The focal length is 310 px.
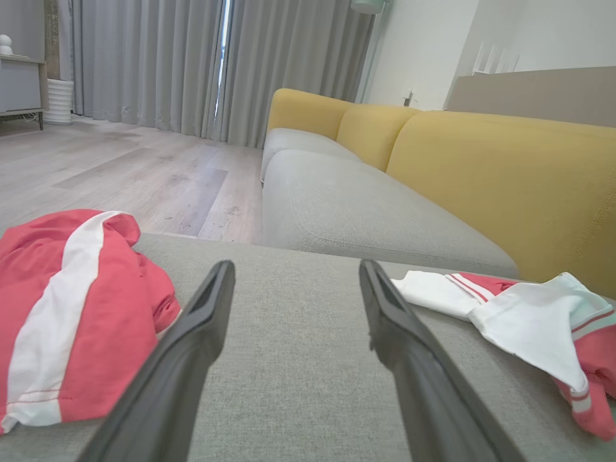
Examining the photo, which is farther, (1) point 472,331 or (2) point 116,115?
(2) point 116,115

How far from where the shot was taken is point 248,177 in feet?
7.41

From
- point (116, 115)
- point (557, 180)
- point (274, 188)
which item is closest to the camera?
point (557, 180)

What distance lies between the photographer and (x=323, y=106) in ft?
8.88

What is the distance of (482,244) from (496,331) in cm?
53.7

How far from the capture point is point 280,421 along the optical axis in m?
0.19

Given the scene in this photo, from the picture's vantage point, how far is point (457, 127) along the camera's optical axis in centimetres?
120.1

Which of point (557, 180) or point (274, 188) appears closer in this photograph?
point (557, 180)

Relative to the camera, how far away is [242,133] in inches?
138.36

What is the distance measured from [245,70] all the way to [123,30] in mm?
1229

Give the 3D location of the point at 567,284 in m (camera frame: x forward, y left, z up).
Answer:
(0.296, -0.244, -0.050)

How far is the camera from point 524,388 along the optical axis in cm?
26.3

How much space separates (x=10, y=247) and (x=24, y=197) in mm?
1341

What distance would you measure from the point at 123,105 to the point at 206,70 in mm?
960

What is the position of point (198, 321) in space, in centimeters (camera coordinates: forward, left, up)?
(7.1, 2.5, -2.1)

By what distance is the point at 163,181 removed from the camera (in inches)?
70.62

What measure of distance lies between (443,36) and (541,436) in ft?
7.48

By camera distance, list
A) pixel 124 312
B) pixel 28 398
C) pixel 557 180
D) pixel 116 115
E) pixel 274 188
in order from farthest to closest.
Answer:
pixel 116 115 > pixel 274 188 > pixel 557 180 > pixel 124 312 > pixel 28 398

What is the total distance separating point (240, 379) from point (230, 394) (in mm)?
14

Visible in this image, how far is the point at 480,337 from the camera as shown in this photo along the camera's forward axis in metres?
0.32

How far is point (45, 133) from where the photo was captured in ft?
7.31

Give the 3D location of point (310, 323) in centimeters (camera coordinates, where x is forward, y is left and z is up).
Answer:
(28.3, -0.3, -8.4)

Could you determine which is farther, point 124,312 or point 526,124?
point 526,124
